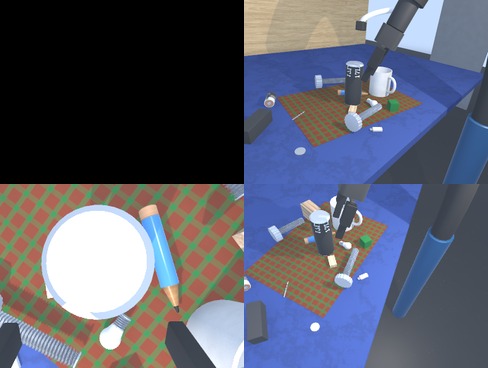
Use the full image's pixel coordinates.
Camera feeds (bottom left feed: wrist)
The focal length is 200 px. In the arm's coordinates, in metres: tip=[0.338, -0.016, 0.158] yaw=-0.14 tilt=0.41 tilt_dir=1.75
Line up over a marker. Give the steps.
Marker: at (161, 253)
Going straight down, the gripper lands at: (104, 309)
Gap right in the image ≈ 0.057 m
Gap up in the image ≈ 0.059 m
Image right, in the arm's axes = (cos(yaw), sin(yaw)) = (cos(-0.14), sin(-0.14)) = (0.990, -0.140)
Image up, in the arm's axes = (-sin(yaw), cos(yaw)) = (0.140, 0.990)
Move = gap right × image right + gap up × image up = 0.057 × (0.990, -0.140) + 0.059 × (0.140, 0.990) = (0.065, 0.050) m
Goal = tip + move = (0.338, -0.016) + (0.065, 0.050) = (0.403, 0.034) m
Length of the move = √(0.065² + 0.050²) = 0.082 m
Lined up before the move (within 0.02 m)? 0.082 ≥ 0.02, so no
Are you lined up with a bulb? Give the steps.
Bulb: at (114, 333)
Going straight down, the gripper lands at: (104, 309)
Gap right in the image ≈ 0.012 m
Gap up in the image ≈ -0.021 m
Image right, in the arm's axes = (cos(yaw), sin(yaw)) = (cos(-0.14), sin(-0.14)) = (0.990, -0.140)
Image up, in the arm's axes = (-sin(yaw), cos(yaw)) = (0.140, 0.990)
Move = gap right × image right + gap up × image up = 0.012 × (0.990, -0.140) + (-0.021) × (0.140, 0.990) = (0.009, -0.022) m
Goal = tip + move = (0.338, -0.016) + (0.009, -0.022) = (0.347, -0.038) m
Length of the move = √(0.009² + (-0.022)²) = 0.024 m
Lined up (within 0.02 m)? 0.024 ≥ 0.02, so no
